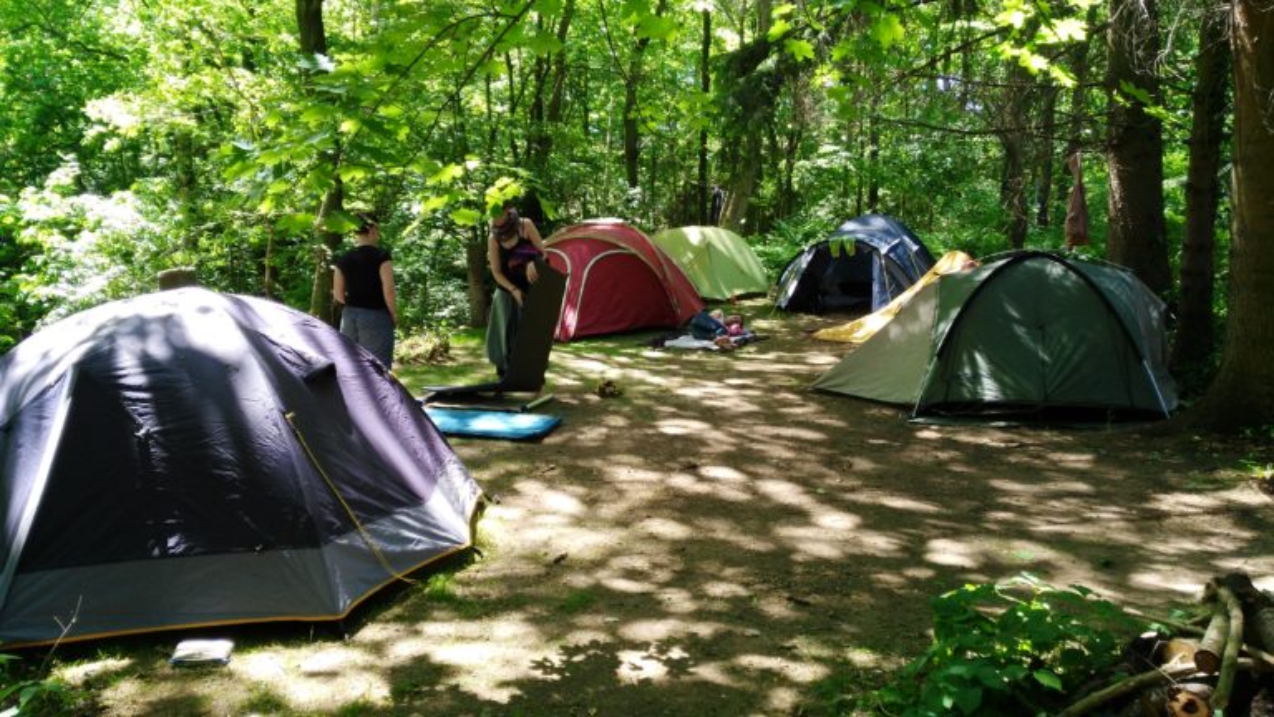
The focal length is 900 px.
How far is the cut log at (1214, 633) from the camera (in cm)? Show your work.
Endpoints: (1223, 606), (1202, 671)
Actual span ≈ 19.9 cm
Span in the image = √((1223 − 1202)² + (671 − 606)²) = 68 px
Depth = focal length × actual span ÷ span in the image = 900 × 19.9 ÷ 68 = 263.4 cm
